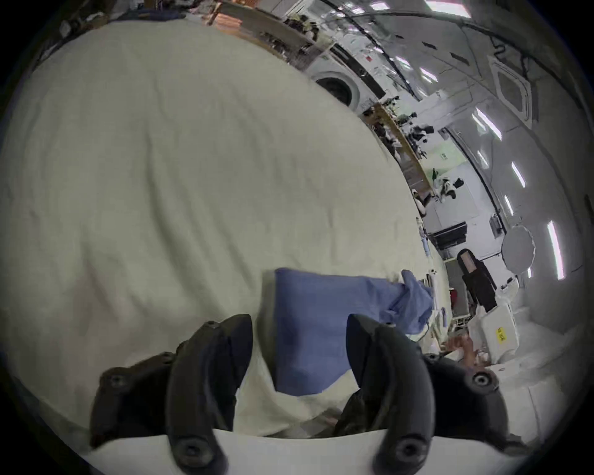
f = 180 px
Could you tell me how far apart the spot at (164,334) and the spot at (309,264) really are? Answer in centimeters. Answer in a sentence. In the real scene, the spot at (164,334) and the spot at (309,264) are separated by 16.3 cm, point to point.
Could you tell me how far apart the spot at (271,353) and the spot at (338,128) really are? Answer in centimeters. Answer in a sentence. In the real scene, the spot at (271,353) and the spot at (338,128) are separated by 57.9 cm, point to point.
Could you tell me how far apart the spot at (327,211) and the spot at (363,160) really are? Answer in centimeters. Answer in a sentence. In the real scene, the spot at (327,211) and the spot at (363,160) are separated by 36.0 cm, point to point.
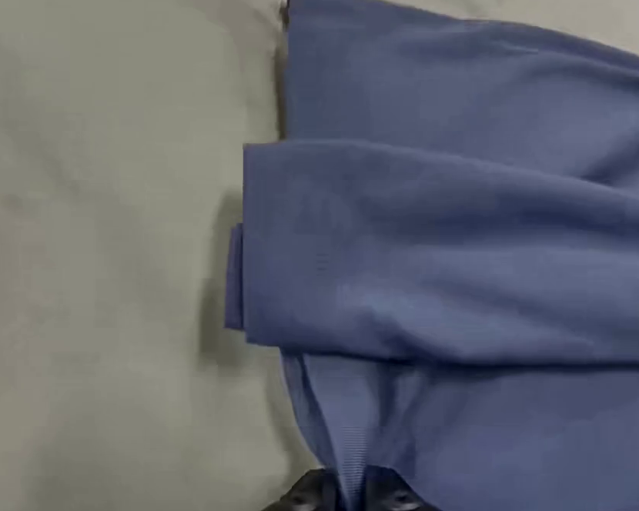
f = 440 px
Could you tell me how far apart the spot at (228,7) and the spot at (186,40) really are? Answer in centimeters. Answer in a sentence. In the real scene, the spot at (228,7) and the spot at (186,40) are separated by 4.0 cm, point to point.
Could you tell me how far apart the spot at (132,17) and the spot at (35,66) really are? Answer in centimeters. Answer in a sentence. In the real scene, the spot at (132,17) and the spot at (35,66) are separated by 6.1 cm, point to point.
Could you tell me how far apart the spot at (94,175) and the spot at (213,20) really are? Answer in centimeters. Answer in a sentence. In the real scene, the spot at (94,175) and the spot at (213,20) are separated by 11.5 cm, point to point.
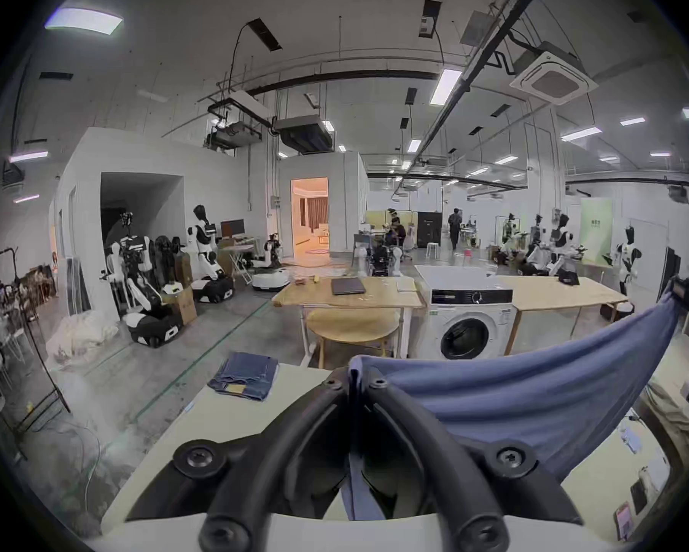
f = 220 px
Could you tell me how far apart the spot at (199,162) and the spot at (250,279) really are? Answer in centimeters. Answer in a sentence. In the real scene, the spot at (199,162) and the spot at (250,279) are separated by 297.9 cm, point to point.
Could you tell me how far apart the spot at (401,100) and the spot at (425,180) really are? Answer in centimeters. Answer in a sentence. In the real scene, the spot at (401,100) and the spot at (425,180) are separated by 306.5 cm, point to point.
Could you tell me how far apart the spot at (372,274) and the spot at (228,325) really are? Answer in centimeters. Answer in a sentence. In the real scene, the spot at (372,274) and the spot at (228,325) are separated by 192.1 cm, point to point.
